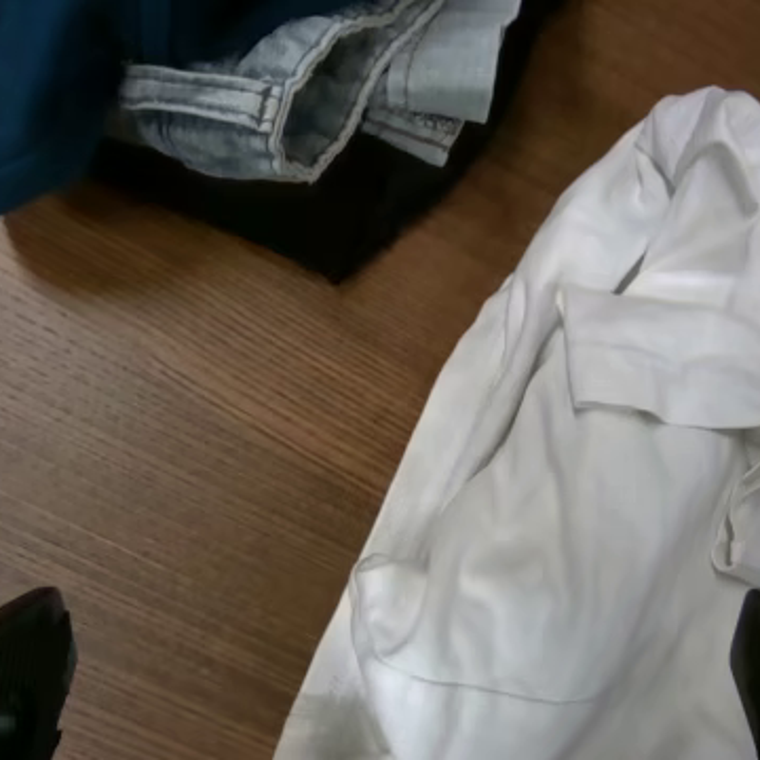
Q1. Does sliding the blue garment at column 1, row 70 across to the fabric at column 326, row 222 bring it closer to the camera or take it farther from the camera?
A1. farther

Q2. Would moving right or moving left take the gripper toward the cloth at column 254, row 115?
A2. left

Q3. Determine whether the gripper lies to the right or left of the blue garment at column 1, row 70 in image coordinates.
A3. right

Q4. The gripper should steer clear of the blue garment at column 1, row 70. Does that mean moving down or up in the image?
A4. down

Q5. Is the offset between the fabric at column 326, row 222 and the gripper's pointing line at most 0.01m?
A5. no

